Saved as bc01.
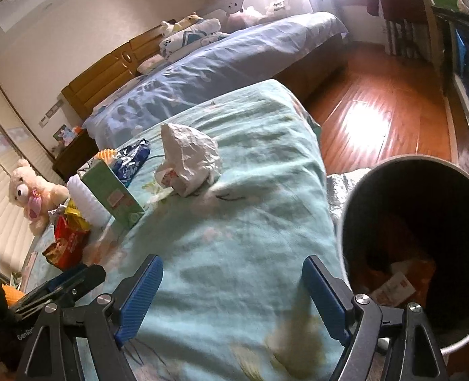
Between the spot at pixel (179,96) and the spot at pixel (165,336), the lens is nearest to the spot at pixel (165,336).
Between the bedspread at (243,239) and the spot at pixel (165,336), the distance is 9 cm.
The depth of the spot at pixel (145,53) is 206 cm.
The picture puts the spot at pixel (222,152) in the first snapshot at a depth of 24 cm.
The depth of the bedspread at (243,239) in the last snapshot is 15 cm.
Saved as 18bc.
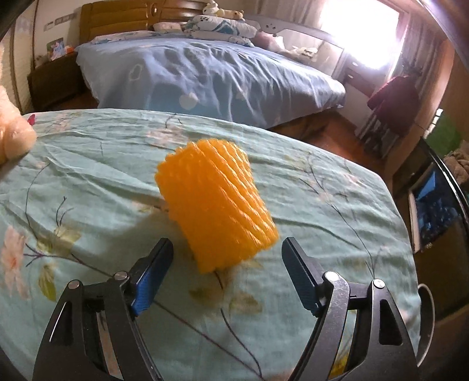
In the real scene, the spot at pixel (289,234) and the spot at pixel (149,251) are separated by 11 cm, point to point.
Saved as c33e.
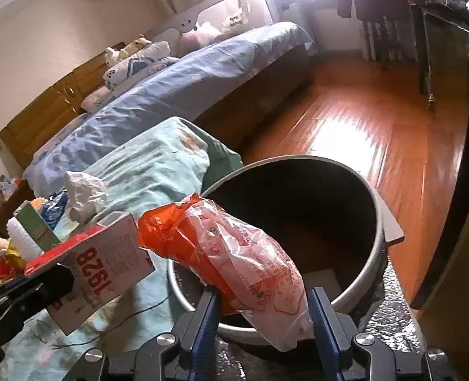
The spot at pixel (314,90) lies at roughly 159 cm from the camera.
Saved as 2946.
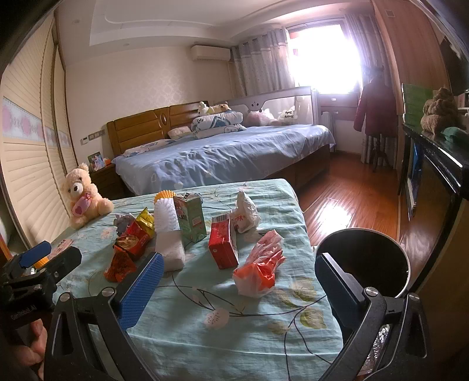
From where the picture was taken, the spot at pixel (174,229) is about 33 cm away.
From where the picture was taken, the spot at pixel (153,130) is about 233 cm away.
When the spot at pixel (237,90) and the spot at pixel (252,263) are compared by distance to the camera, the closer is the spot at pixel (252,263).
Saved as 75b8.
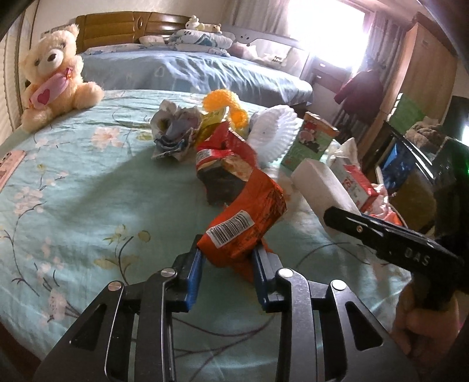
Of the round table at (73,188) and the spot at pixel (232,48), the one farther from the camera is the spot at pixel (232,48).
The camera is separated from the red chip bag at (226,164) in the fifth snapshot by 15 cm.
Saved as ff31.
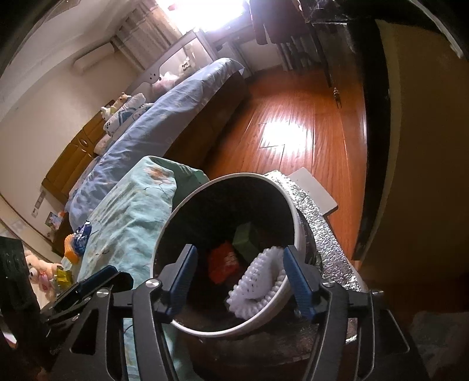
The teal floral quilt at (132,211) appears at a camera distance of 26 cm.
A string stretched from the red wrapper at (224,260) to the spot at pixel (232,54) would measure 238 cm.
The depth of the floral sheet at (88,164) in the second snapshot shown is 14 cm.
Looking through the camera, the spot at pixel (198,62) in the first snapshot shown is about 63 cm away.
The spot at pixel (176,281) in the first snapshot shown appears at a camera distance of 15 cm.
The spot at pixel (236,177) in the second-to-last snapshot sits 15 cm from the camera.
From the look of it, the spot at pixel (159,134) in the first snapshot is 37 cm from the camera.
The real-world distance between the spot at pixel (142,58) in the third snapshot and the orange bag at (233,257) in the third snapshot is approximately 205 cm.
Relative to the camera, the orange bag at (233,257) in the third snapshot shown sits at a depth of 11 cm.
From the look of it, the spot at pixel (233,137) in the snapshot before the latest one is 19 cm from the camera.
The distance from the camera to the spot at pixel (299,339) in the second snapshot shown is 9 cm.
